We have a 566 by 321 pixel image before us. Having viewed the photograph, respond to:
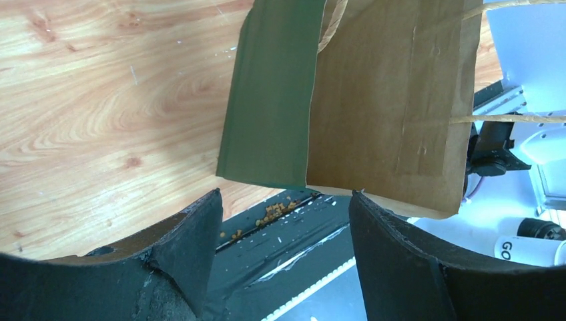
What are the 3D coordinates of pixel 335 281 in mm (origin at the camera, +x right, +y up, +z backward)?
(75, -187, -455)

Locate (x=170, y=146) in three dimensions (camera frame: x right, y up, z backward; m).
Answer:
(-0.148, 0.021, -0.362)

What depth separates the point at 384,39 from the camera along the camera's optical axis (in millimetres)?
272

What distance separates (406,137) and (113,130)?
319mm

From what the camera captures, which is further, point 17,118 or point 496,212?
point 496,212

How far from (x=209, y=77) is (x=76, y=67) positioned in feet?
0.48

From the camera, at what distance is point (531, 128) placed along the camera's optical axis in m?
0.40

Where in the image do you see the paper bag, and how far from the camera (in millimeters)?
[374, 100], 270 millimeters

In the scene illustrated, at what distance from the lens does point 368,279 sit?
0.370 ft

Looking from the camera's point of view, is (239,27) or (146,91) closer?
(146,91)

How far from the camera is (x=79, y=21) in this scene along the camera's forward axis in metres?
0.33

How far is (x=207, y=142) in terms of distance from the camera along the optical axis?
0.38m

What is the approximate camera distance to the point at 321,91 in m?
0.38

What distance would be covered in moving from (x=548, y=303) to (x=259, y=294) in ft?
1.33

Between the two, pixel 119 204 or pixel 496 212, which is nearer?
pixel 119 204

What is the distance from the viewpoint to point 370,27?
0.30 m

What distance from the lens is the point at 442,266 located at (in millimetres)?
62

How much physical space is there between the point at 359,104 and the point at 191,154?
218 millimetres
